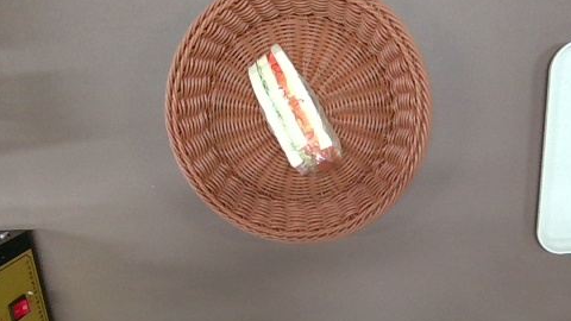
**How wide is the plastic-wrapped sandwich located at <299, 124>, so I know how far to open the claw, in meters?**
About 0.054 m.

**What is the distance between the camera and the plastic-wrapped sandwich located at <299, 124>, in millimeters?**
About 456 mm.

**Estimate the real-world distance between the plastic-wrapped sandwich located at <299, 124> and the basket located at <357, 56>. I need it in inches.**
About 5.3 in.

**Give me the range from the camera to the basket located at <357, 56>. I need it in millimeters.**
About 528 mm.

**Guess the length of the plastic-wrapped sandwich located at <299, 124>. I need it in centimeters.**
About 14.8 cm.

